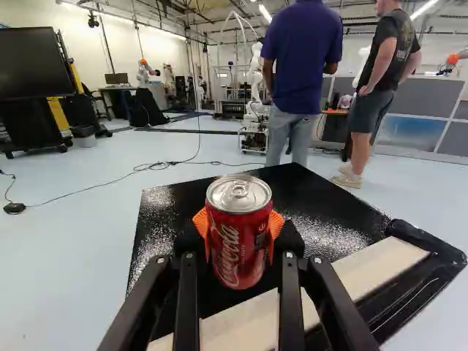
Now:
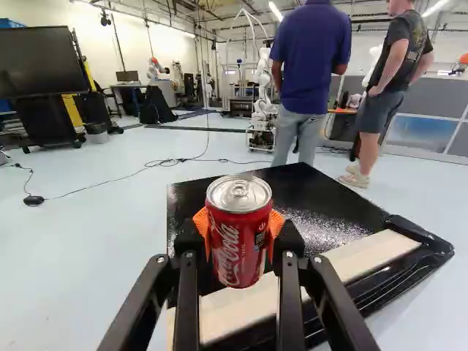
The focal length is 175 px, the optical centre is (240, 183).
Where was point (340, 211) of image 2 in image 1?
[337, 215]
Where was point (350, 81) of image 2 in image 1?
[341, 82]
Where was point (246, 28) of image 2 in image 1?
[237, 31]
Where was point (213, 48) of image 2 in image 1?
[205, 51]
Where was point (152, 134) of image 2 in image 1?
[142, 137]
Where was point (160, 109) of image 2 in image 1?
[151, 112]
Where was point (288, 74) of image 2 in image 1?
[280, 74]
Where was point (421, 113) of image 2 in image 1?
[410, 113]
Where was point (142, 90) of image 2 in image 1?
[132, 92]
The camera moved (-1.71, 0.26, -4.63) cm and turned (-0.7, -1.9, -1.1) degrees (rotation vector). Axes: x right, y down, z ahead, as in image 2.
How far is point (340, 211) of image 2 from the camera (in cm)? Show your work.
Same point in image 1: (337, 215)
Lens distortion: small
With the camera's turn undone = (337, 215) rotated by (0.7, 1.9, 1.1) degrees = (344, 215)
Disparity in x = 344 - 340 = 4 px, too small to triangulate
Depth by eye ≈ 39.2 cm
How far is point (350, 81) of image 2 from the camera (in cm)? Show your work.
Same point in image 1: (341, 82)
Lens distortion: small
With the camera's turn undone = (341, 82) rotated by (0.7, 1.9, 1.1) degrees = (352, 79)
Disparity in x = 352 - 350 = 2 px, too small to triangulate
Depth by eye ≈ 297.6 cm
